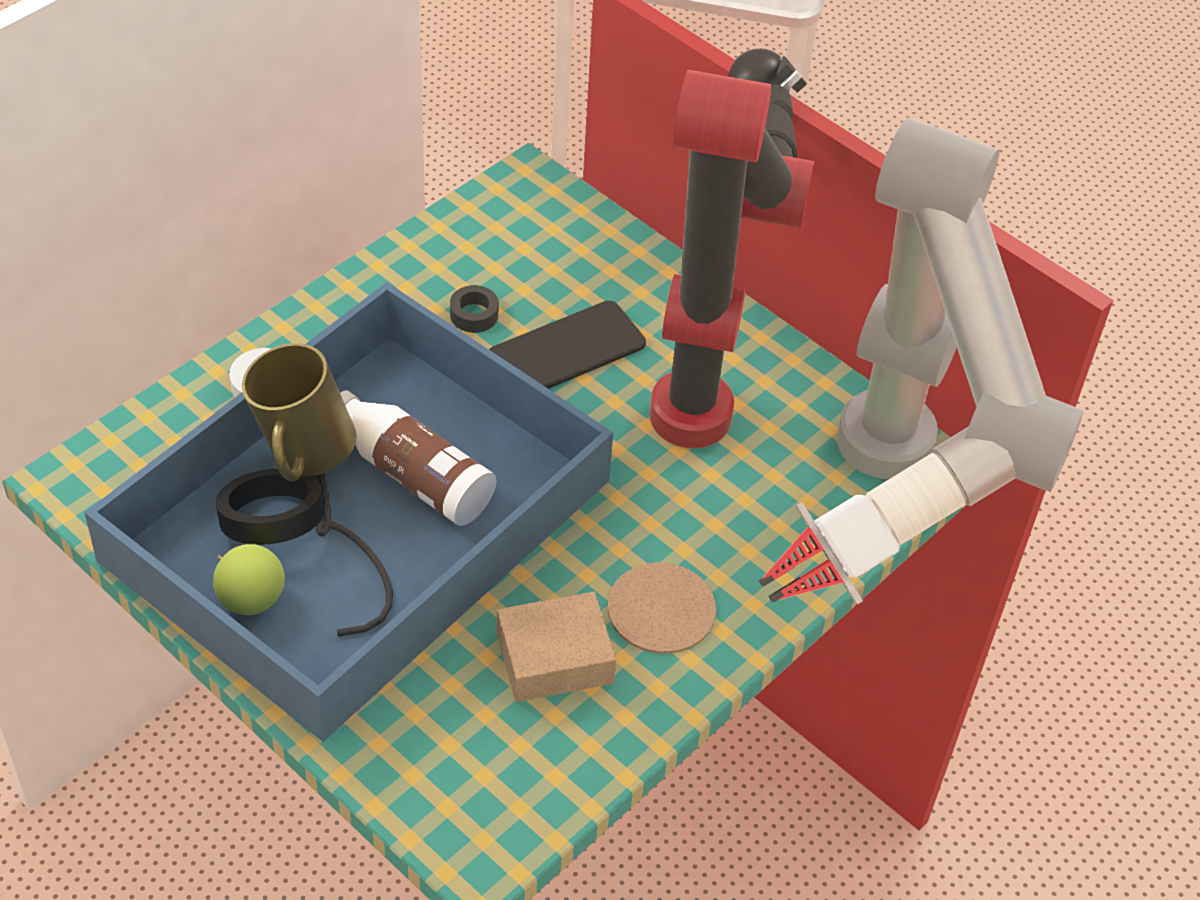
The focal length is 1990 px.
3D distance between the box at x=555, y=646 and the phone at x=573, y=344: 1.3ft
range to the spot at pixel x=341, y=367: 6.7ft
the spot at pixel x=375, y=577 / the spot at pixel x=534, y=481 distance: 0.6ft
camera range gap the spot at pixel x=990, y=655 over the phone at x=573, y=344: 2.8ft
